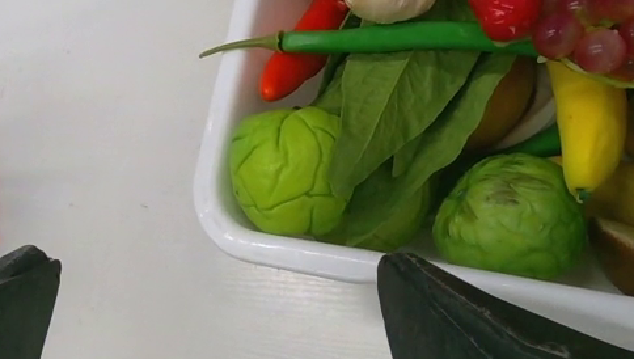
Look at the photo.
Which of these is closer to the viewer: the point at (70, 110) or the point at (36, 338)? -> the point at (36, 338)
From where this photo was taken, how far away is the point at (218, 28) in millimetres? -> 519 mm
Give me the range from the camera to the point at (74, 262). I need it in millimetres. -> 504 mm
Let me check the distance from the point at (36, 338) to the point at (70, 110). I need it in millimetres. -> 488 mm
how far away is the point at (218, 28) from the point at (174, 87)
I need it in millimetres. -> 68 mm
